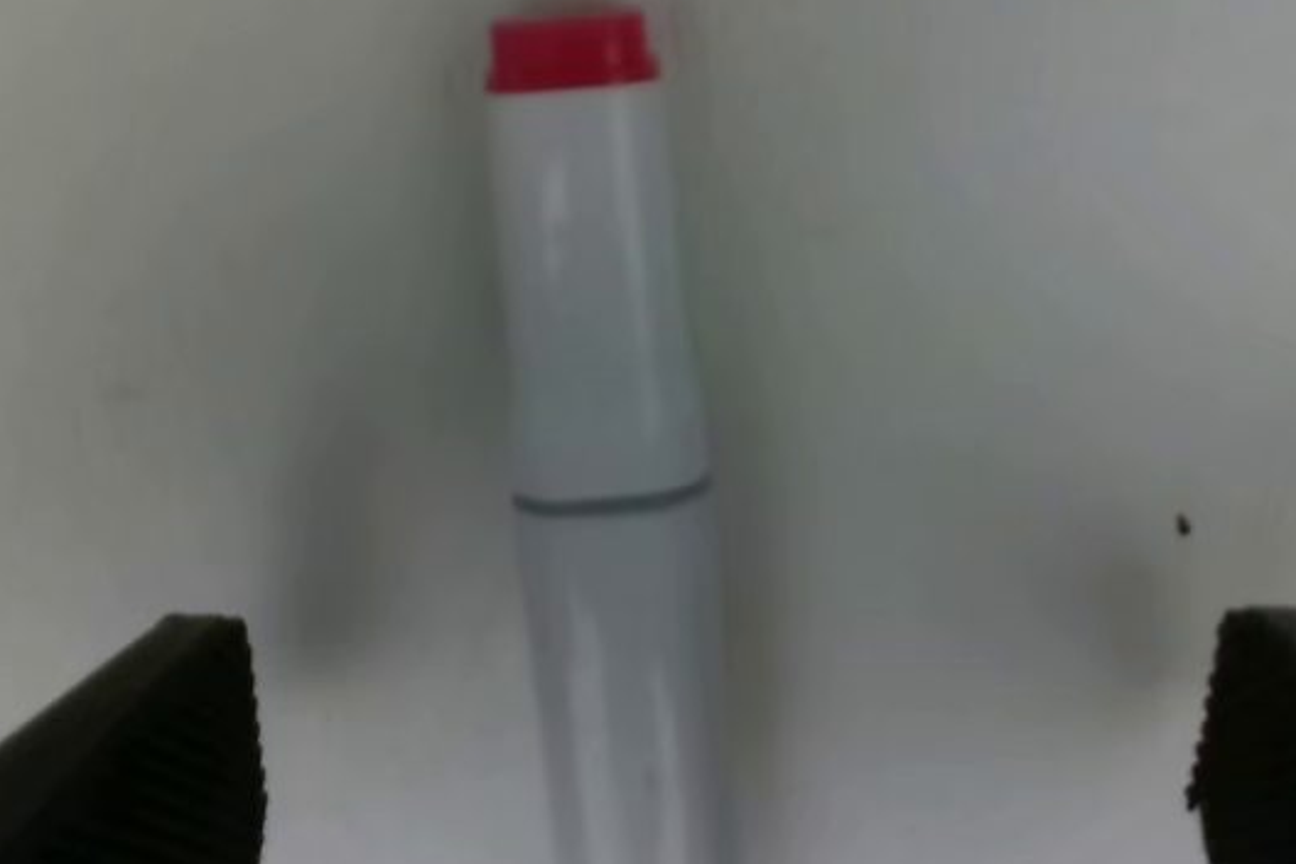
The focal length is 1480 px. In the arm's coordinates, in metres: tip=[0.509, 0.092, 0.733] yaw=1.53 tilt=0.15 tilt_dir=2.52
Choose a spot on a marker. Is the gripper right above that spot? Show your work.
Marker: at (607, 511)
Spot straight below the gripper: (727, 627)
Offset right in the picture ≈ -0.011 m
Offset up in the picture ≈ 0.013 m
Picture right, in the arm's axes = (cos(yaw), sin(yaw)) = (cos(1.53), sin(1.53)) = (0.041, 0.999)
Picture up, in the arm's axes = (-sin(yaw), cos(yaw)) = (-0.999, 0.041)
Move = offset right * picture right + offset up * picture up = -0.011 * (0.041, 0.999) + 0.013 * (-0.999, 0.041) = (-0.013, -0.010) m
Target = tip + move = (0.509, 0.092) + (-0.013, -0.010) = (0.496, 0.082) m
Length of the move = sqrt((-0.013)^2 + (-0.010)^2) = 0.016 m
Lined up (within 0.02 m)? 0.016 < 0.02, so yes
